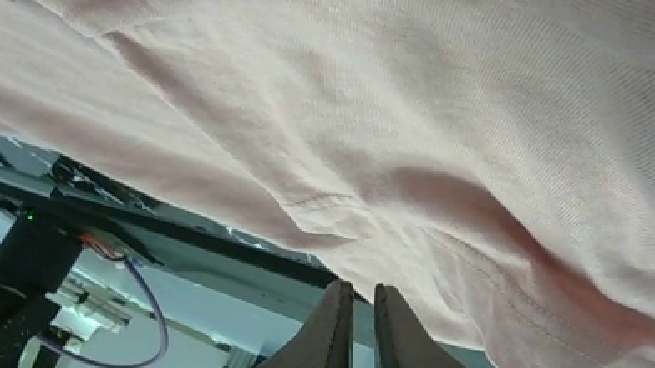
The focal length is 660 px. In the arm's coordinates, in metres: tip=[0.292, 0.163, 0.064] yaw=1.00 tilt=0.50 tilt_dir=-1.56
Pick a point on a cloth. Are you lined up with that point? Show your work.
Cloth: at (535, 62)
Going straight down, the gripper lands at: (439, 129)
Error right in the picture ~ 0.018 m
Error up in the picture ~ 0.044 m
Picture right, in the arm's axes = (cos(yaw), sin(yaw)) = (cos(1.00), sin(1.00)) = (0.540, 0.841)
Picture up, in the arm's axes = (-sin(yaw), cos(yaw)) = (-0.841, 0.540)
Move = error right * picture right + error up * picture up = 0.018 * (0.540, 0.841) + 0.044 * (-0.841, 0.540) = (-0.027, 0.039) m
Target = tip + move = (0.292, 0.163) + (-0.027, 0.039) = (0.265, 0.202) m
Length of the move = sqrt((-0.027)**2 + 0.039**2) = 0.047 m
Lined up (within 0.02 m)? 0.047 >= 0.02, so no
